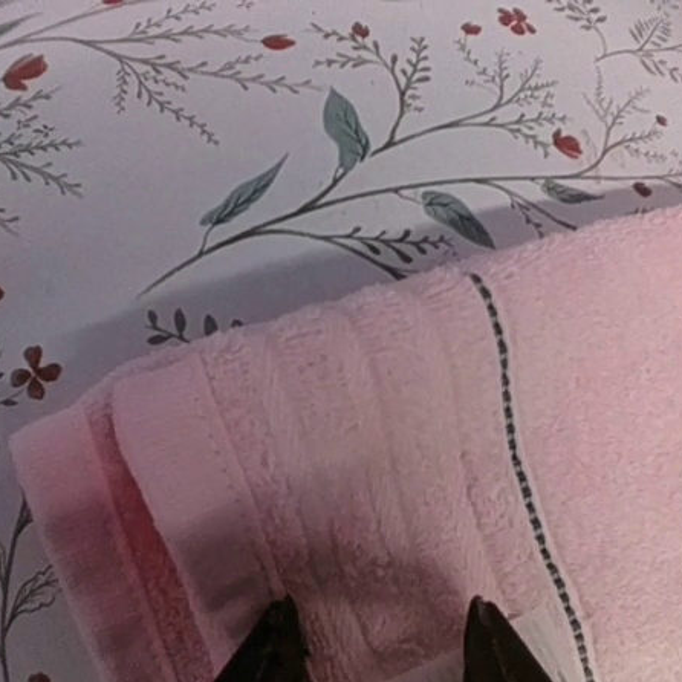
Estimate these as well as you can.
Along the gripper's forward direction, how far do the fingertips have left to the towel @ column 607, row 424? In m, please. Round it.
0.03
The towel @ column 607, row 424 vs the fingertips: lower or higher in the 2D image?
higher
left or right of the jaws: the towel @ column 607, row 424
right
